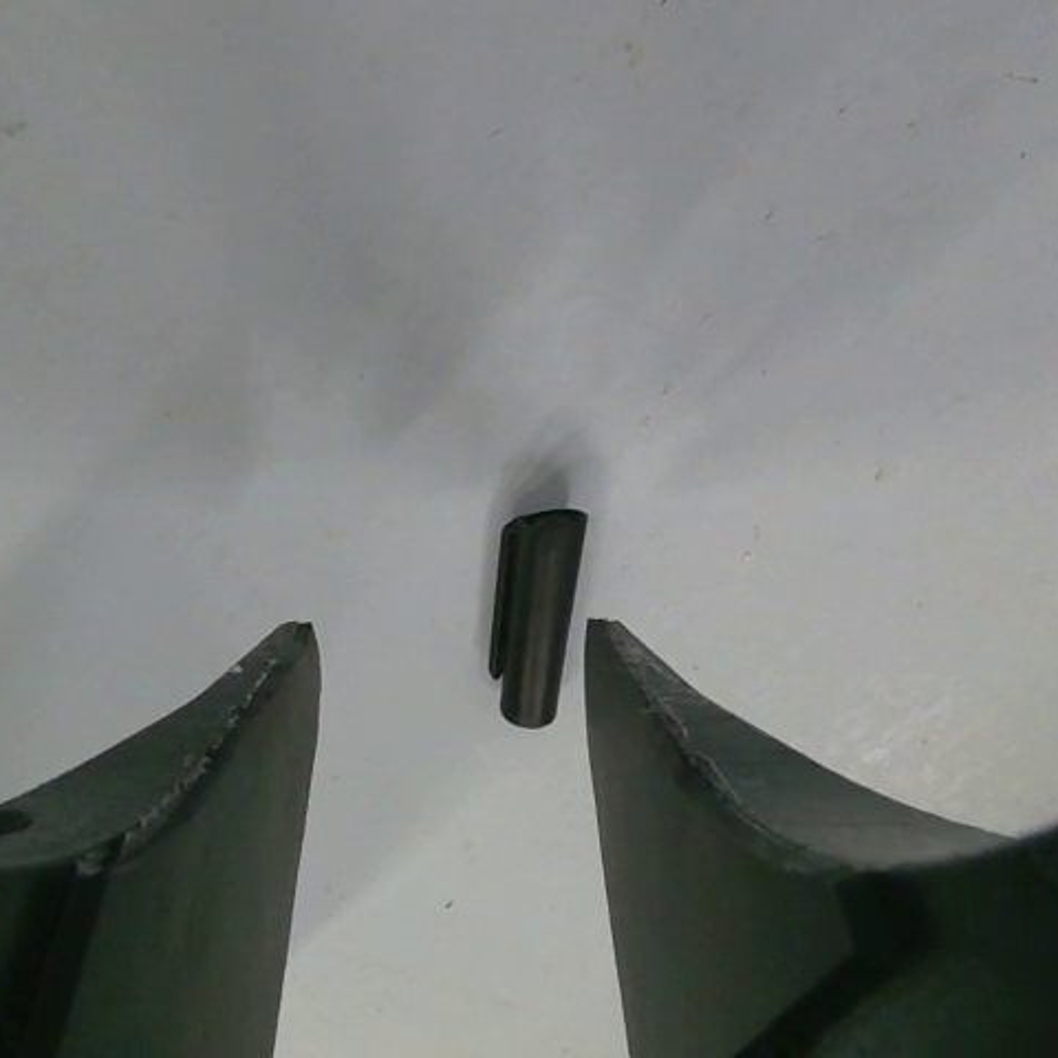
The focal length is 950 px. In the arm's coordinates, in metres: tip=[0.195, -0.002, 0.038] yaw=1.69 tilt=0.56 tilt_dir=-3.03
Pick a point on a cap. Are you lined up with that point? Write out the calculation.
Cap: pixel (536, 618)
Spot straight below the gripper: (449, 580)
Offset right in the picture ≈ 0.016 m
Offset up in the picture ≈ -0.006 m
Picture right, in the arm's axes = (cos(yaw), sin(yaw)) = (cos(1.69), sin(1.69)) = (-0.119, 0.993)
Picture up, in the arm's axes = (-sin(yaw), cos(yaw)) = (-0.993, -0.119)
Move = offset right × picture right + offset up × picture up = 0.016 × (-0.119, 0.993) + (-0.006) × (-0.993, -0.119) = (0.004, 0.017) m
Goal = tip + move = (0.195, -0.002) + (0.004, 0.017) = (0.199, 0.015) m
Distance to move = √(0.004² + 0.017²) = 0.017 m
Lined up (within 0.02 m)? 0.017 < 0.02, so yes
